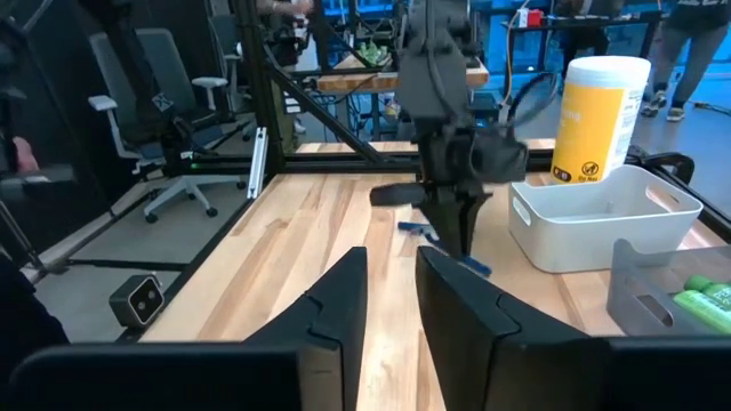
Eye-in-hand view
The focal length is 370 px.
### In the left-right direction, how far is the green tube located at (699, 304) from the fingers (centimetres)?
32.5cm to the right or so.

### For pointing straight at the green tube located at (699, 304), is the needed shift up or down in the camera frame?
The gripper should go down.

